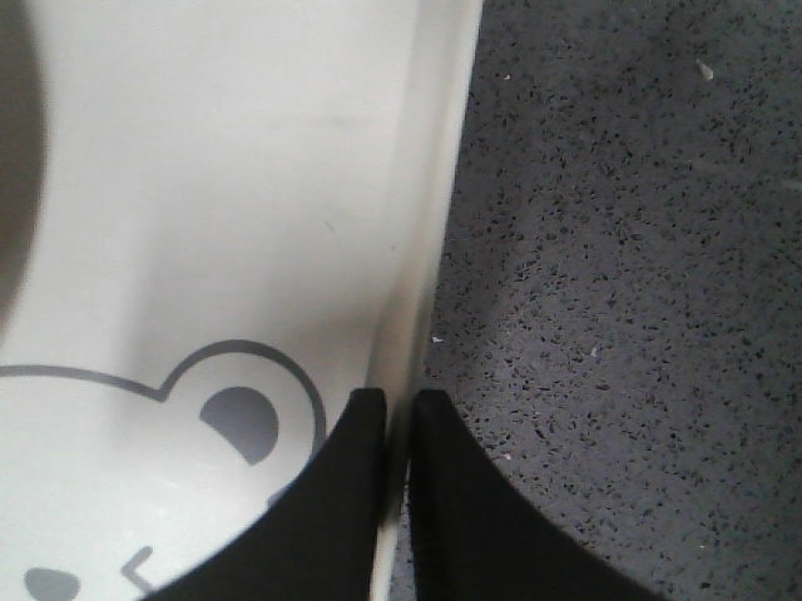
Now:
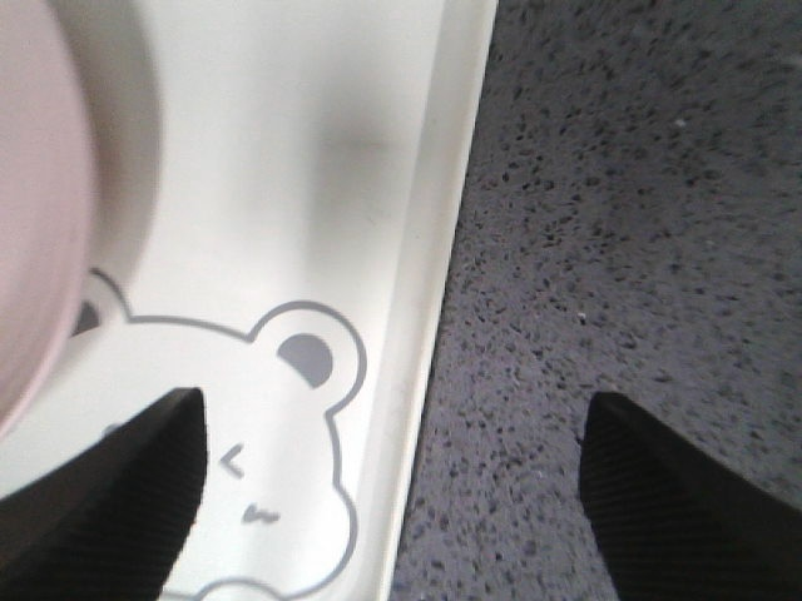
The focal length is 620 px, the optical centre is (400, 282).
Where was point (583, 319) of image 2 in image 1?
[543, 337]
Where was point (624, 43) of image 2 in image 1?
[575, 143]
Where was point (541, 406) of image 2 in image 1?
[510, 401]
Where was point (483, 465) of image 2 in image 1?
hidden
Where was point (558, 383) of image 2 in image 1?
[523, 385]
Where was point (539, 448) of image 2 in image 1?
[507, 435]
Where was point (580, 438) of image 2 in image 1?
on the gripper
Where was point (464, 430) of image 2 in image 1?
hidden
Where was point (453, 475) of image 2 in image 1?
hidden
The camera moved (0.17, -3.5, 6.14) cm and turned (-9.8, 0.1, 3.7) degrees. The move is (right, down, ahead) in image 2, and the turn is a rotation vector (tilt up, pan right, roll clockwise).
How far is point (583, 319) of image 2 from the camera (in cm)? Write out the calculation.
Same point in image 1: (543, 337)
Lens distortion: small
Without the rotation = (543, 337) rotated by (9.8, -0.1, -3.7) degrees = (542, 221)
Shift in y = 221 - 319 = -98 px
Pixels from centre = 221 - 282 = -61 px
Depth = (focal length * move down - pixels from centre * move ahead) / shift = (620 * (-3.5) - (-61) * 6.14) / (-98) = (-2170 - (-374.54)) / (-98) = -1795.46 / (-98) = 18.3 cm
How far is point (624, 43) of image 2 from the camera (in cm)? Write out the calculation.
Same point in image 1: (575, 143)
Lens distortion: small
Without the rotation = (575, 143) rotated by (9.8, -0.1, -3.7) degrees = (570, 14)
Shift in x = 570 - 624 = -54 px
Pixels from centre = 570 - 400 = 170 px
Depth = (focal length * move right - pixels from centre * move ahead) / shift = (620 * 0.17 - 170 * 6.14) / (-54) = (105.4 - 1043.8) / (-54) = -938.4 / (-54) = 17.4 cm
